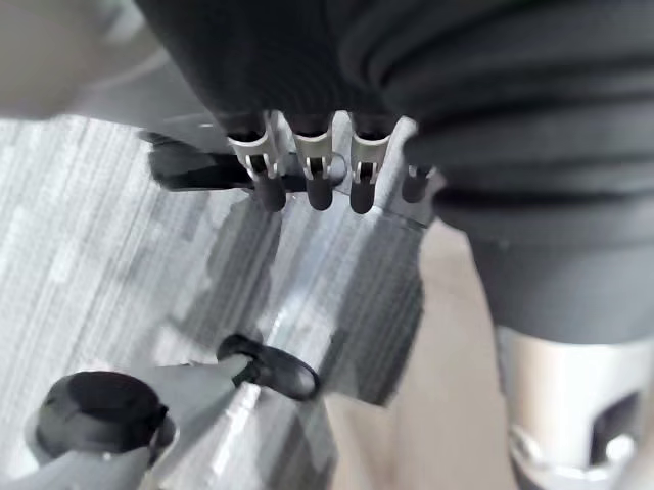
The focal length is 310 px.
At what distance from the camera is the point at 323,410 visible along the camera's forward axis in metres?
0.610

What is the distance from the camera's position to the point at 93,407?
10.41 inches

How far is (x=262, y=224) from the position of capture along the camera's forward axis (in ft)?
2.010

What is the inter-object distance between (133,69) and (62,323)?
71.2 cm

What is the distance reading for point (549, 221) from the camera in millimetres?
50

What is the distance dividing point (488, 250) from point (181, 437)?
0.392 m

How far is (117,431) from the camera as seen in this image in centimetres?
26.3

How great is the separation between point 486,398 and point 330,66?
0.206 metres

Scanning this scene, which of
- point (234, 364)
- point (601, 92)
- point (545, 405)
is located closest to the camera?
point (601, 92)

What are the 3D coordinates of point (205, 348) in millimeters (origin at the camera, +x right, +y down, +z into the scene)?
(-262, 190, 625)

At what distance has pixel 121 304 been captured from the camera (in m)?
0.640

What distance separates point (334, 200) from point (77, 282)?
564 millimetres

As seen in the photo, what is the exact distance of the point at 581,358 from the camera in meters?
0.057

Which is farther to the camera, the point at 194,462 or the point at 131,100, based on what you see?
the point at 194,462

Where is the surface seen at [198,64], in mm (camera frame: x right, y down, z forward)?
(-31, -43, 70)

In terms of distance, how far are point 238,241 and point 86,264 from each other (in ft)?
1.078

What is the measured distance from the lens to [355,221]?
59.6 centimetres

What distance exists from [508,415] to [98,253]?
779 mm

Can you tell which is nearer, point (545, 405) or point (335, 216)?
point (545, 405)

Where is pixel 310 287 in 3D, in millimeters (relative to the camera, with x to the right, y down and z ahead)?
(-50, 65, 609)

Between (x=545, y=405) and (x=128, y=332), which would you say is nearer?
(x=545, y=405)

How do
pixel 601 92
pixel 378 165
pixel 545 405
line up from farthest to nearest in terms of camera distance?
pixel 378 165
pixel 545 405
pixel 601 92

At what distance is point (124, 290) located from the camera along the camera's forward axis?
0.639 meters
